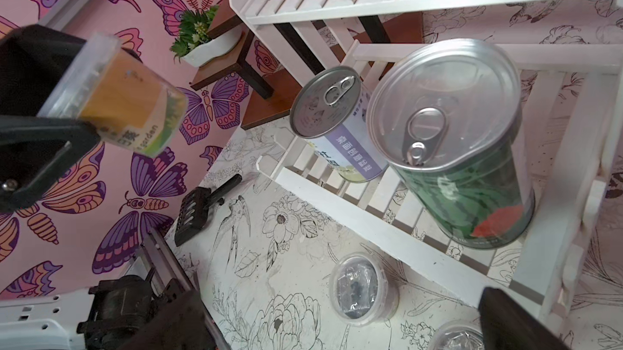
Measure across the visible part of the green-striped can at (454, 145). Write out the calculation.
True size ≈ 6.4 cm
Edges: (384, 155), (523, 137)
Apparent size = √((523 - 384)² + (155 - 137)²) = 140 px
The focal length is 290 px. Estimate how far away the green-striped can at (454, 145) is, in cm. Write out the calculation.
Depth = focal length · true size / apparent size = 290 · 6.4 / 140 = 13.3 cm
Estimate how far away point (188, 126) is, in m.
0.756
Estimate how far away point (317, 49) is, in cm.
35.9
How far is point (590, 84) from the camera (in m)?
0.223
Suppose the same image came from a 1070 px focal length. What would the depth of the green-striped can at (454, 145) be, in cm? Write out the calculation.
Depth = focal length · true size / apparent size = 1070 · 6.4 / 140 = 48.9 cm
